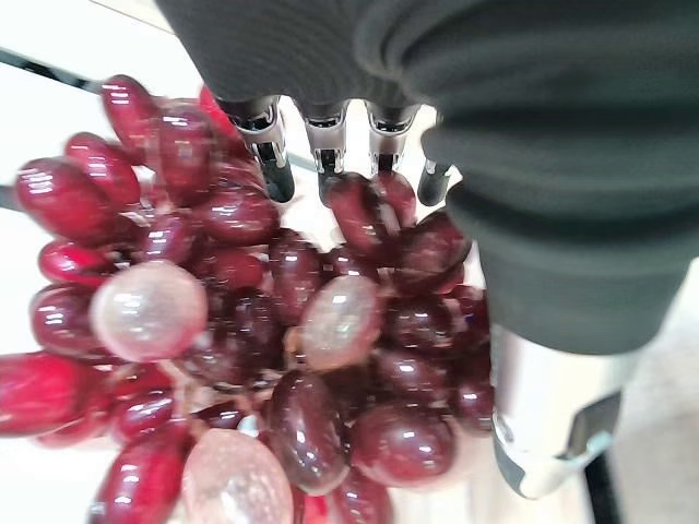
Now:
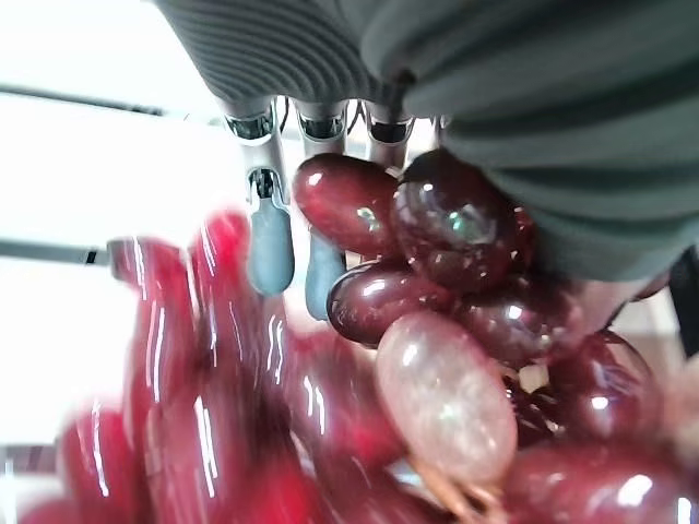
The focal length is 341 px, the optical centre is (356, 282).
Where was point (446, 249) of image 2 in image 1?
moved
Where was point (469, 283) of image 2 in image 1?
moved
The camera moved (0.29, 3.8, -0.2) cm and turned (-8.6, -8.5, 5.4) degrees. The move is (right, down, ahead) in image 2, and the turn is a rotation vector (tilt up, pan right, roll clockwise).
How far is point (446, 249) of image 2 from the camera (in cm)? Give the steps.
Same point in image 1: it moved, so can't triangulate
Depth ≈ 6.5 cm
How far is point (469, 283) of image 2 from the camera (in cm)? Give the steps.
Same point in image 1: it moved, so can't triangulate
Depth ≈ 6.2 cm
